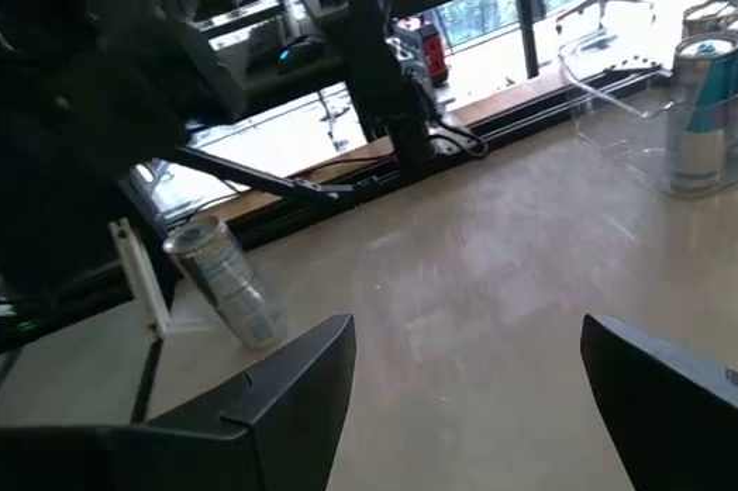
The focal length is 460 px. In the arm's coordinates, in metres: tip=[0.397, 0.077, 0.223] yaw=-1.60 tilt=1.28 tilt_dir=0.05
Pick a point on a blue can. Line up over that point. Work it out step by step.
Blue can: pixel (709, 49)
Going straight down, the gripper lands: below the image
Gap right in the image ~ 0.216 m
Gap up in the image ~ 0.341 m
Image right, in the arm's axes = (cos(yaw), sin(yaw)) = (cos(-1.60), sin(-1.60)) = (-0.029, -1.000)
Image up, in the arm's axes = (-sin(yaw), cos(yaw)) = (1.000, -0.029)
Move = gap right * image right + gap up * image up = 0.216 * (-0.029, -1.000) + 0.341 * (1.000, -0.029) = (0.335, -0.226) m
New position = tip + move = (0.397, 0.077) + (0.335, -0.226) = (0.732, -0.149) m
Distance to move = sqrt(0.335**2 + (-0.226)**2) = 0.404 m
Lined up before the move (within 0.02 m)? 0.404 >= 0.02, so no
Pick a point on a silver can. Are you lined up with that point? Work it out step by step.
Silver can: pixel (202, 246)
Going straight down, the gripper lands: below the image
Gap right in the image ~ -0.237 m
Gap up in the image ~ 0.232 m
Image right, in the arm's axes = (cos(yaw), sin(yaw)) = (cos(-1.60), sin(-1.60)) = (-0.029, -1.000)
Image up, in the arm's axes = (-sin(yaw), cos(yaw)) = (1.000, -0.029)
Move = gap right * image right + gap up * image up = -0.237 * (-0.029, -1.000) + 0.232 * (1.000, -0.029) = (0.239, 0.230) m
New position = tip + move = (0.397, 0.077) + (0.239, 0.230) = (0.636, 0.307) m
Distance to move = sqrt(0.239**2 + 0.230**2) = 0.332 m
Lined up (within 0.02 m)? 0.332 >= 0.02, so no
